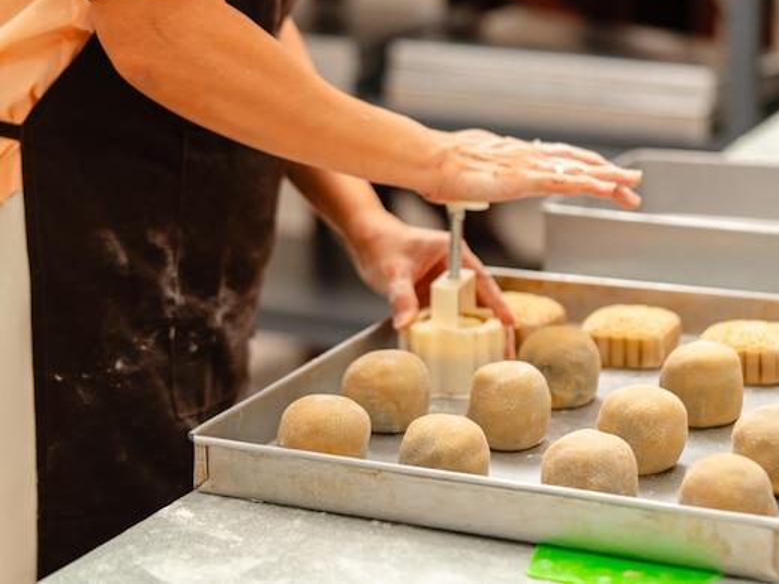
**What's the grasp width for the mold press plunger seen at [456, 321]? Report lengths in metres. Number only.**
0.069

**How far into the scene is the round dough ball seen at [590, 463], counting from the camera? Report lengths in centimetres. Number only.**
163.0

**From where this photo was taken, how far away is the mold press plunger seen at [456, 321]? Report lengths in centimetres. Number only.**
191.5

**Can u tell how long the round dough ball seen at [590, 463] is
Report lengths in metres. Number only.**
0.066

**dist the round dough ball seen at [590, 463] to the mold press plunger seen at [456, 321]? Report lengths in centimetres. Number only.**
31.5

